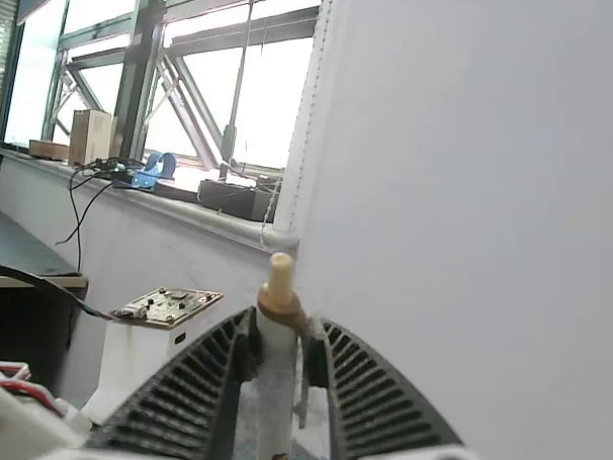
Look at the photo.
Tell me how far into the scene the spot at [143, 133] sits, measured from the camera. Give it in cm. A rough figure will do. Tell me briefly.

Approximately 132 cm.

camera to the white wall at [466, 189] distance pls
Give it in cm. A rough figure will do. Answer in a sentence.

I'd estimate 50 cm.

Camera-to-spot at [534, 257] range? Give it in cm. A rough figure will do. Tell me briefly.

About 44 cm from the camera.

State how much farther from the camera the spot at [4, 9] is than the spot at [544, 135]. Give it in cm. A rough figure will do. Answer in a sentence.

It's 178 cm farther away.

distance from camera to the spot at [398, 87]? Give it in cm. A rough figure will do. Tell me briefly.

58 cm from the camera.

